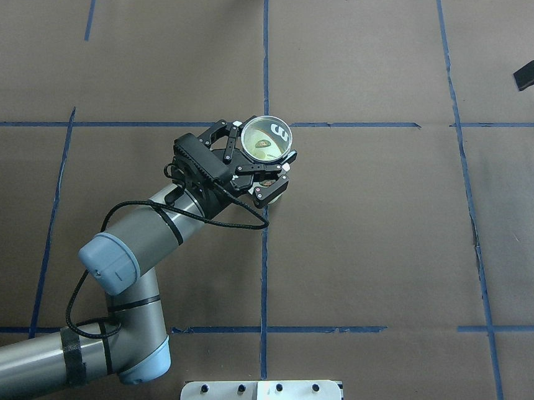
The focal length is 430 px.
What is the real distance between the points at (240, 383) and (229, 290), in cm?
15.3
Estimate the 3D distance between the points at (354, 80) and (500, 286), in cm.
49.5
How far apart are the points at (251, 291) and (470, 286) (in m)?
0.396
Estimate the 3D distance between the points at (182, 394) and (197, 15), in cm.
78.0
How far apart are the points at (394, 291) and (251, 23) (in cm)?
65.0
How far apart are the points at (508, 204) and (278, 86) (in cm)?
51.7
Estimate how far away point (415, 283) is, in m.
0.788
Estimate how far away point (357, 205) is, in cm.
83.7
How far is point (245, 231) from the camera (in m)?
0.817
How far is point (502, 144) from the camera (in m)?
0.889
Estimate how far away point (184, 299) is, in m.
0.771
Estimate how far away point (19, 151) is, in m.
0.869
